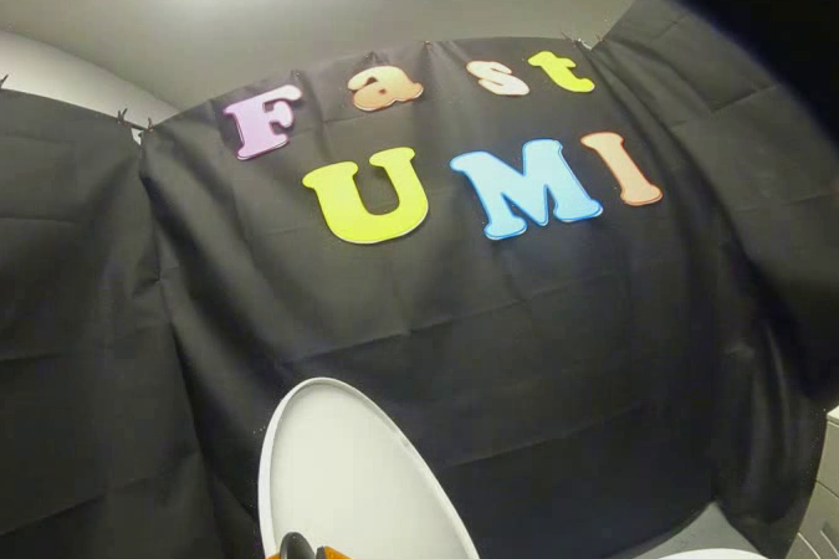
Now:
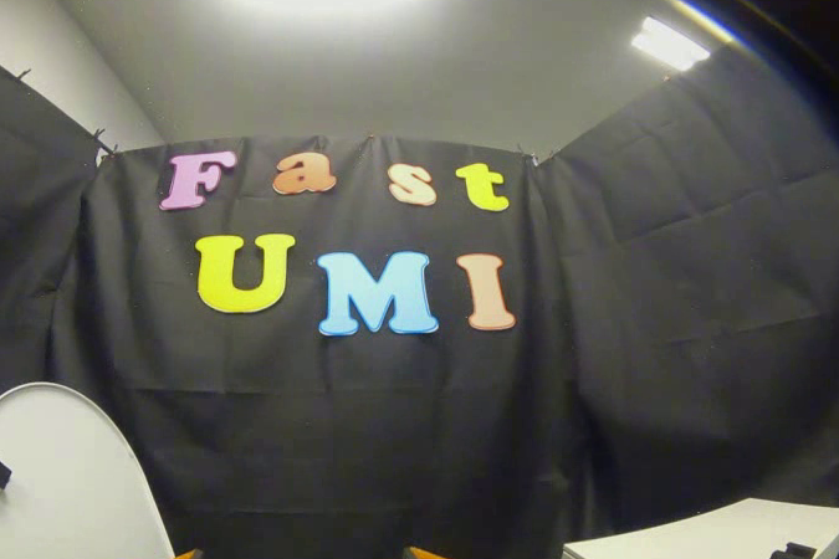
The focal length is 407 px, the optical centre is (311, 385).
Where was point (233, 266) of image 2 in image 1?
[358, 193]
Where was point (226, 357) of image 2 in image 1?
[394, 291]
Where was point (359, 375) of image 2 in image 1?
[545, 276]
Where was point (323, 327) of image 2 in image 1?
[490, 232]
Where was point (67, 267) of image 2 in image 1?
[161, 251]
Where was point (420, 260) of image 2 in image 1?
[552, 145]
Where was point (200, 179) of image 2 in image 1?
[271, 119]
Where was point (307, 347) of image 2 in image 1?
[480, 258]
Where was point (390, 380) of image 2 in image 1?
[578, 274]
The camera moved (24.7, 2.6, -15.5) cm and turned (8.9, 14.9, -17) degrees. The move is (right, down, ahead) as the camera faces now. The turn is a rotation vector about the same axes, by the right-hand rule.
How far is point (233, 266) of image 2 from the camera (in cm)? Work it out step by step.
Match in image 1: (358, 193)
Lens distortion: too large to triangulate
Estimated depth: about 117.8 cm
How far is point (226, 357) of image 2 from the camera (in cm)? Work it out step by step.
Match in image 1: (394, 291)
Lens distortion: too large to triangulate
Estimated depth: about 115.1 cm
